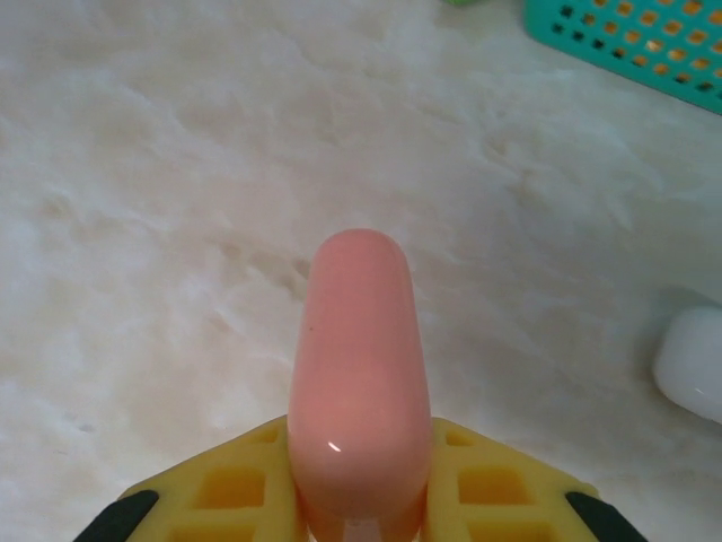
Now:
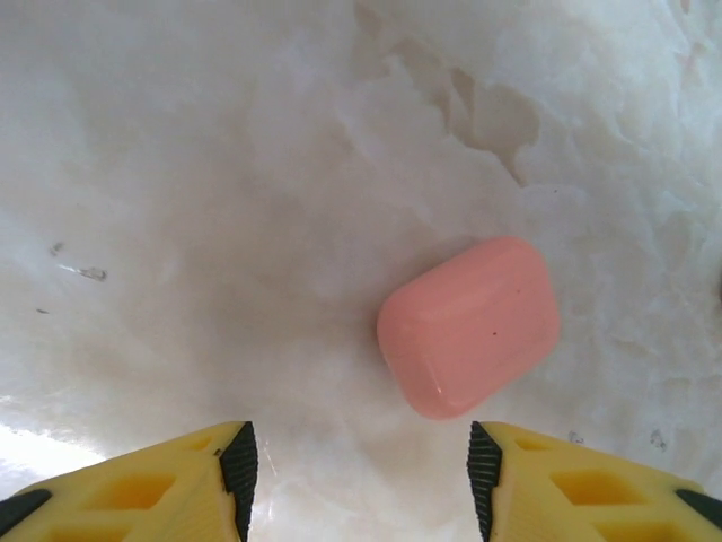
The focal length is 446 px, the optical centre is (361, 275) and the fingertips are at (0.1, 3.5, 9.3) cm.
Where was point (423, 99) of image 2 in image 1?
[274, 285]
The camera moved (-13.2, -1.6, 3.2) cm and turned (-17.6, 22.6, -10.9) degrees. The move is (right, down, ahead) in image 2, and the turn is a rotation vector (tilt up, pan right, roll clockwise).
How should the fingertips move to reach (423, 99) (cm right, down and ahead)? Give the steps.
Same point in image 1: (274, 285)
Lens distortion: small
With the camera's turn undone = (274, 285) rotated by (17.6, -22.6, 10.9) degrees = (68, 91)
Parallax in x = 68 - 423 = -355 px
Pixels from centre = 68 - 361 = -293 px
Depth = (focal length * move right - pixels from centre * move ahead) / parallax = (446 * (-13.2) - (-293) * 3.2) / (-355) = (-5887.2 - (-937.6)) / (-355) = -4949.6 / (-355) = 13.9 cm
Right of the camera = (x - centre x) * depth / focal length = (423 - 361) * 13.9 / 446 = 1.9 cm
Down from the camera = (y - centre y) * depth / focal length = (99 - 275) * 13.9 / 446 = -5.5 cm
Offset = (right, down, depth) - fingertips = (1.9, -5.5, 13.9) - (0.1, 3.5, 9.3) = (1.8, -9.0, 4.6) cm
If I closed now, would that point be between the fingertips? no
